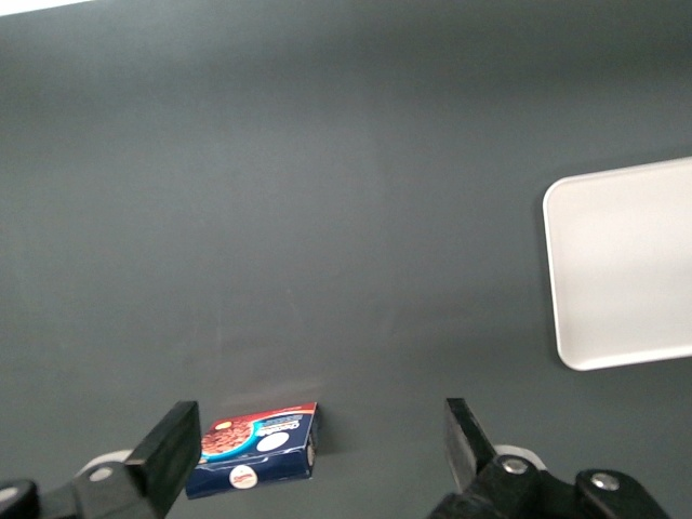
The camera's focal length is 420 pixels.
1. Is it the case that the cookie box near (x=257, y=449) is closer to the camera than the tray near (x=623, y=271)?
yes
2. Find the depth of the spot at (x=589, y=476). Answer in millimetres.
about 98 mm
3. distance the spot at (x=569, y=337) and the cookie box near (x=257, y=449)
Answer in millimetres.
about 391 mm
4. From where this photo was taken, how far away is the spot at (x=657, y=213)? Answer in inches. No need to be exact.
about 20 in
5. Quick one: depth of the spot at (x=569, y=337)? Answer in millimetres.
about 519 mm
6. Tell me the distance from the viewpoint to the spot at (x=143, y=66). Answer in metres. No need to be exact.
about 0.49 m
